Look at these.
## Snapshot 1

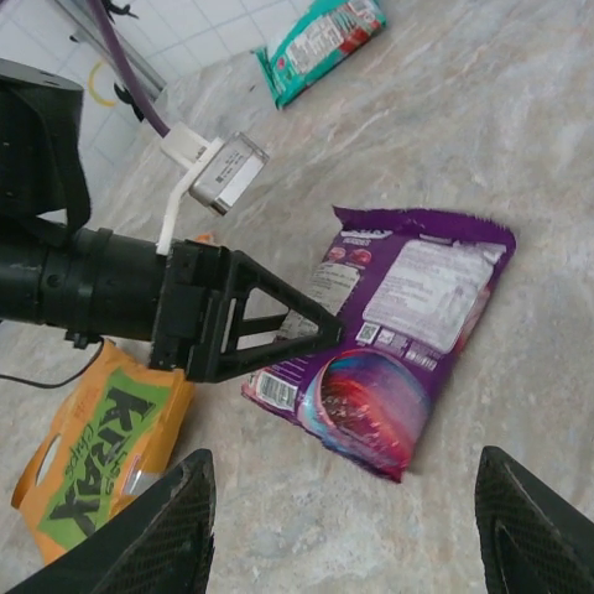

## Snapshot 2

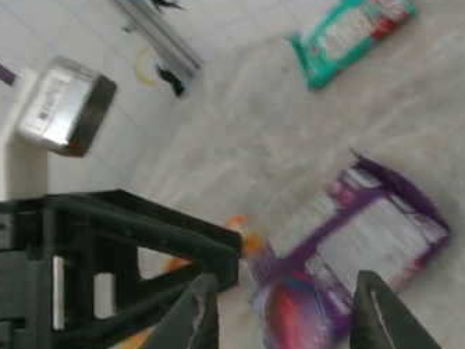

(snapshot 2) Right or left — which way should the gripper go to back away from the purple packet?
left
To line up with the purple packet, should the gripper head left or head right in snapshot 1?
right
